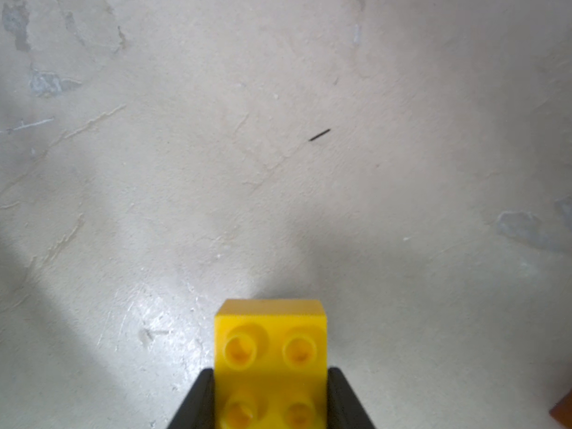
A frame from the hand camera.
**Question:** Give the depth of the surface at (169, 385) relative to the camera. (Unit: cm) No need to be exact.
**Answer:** 16 cm

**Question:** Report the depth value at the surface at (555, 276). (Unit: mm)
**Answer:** 154 mm

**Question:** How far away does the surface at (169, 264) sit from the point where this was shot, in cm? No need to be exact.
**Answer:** 16 cm

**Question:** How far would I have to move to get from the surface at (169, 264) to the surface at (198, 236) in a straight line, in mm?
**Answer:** 21 mm

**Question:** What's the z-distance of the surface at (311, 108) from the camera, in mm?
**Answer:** 158 mm

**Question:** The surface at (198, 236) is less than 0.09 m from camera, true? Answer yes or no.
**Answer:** No

